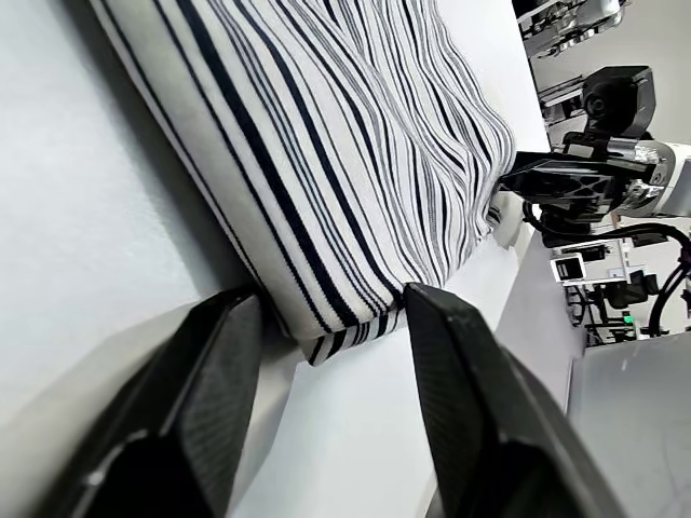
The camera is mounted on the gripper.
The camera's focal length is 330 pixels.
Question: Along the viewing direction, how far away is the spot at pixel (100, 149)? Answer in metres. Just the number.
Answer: 0.069

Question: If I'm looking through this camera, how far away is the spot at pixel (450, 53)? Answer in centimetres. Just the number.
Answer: 20.6

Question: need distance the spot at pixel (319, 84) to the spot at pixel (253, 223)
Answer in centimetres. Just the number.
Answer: 4.7

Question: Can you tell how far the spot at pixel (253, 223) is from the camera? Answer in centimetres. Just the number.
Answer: 7.9

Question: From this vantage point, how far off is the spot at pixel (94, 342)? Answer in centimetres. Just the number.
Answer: 6.4

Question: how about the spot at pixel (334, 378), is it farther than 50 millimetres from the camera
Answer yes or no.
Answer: yes

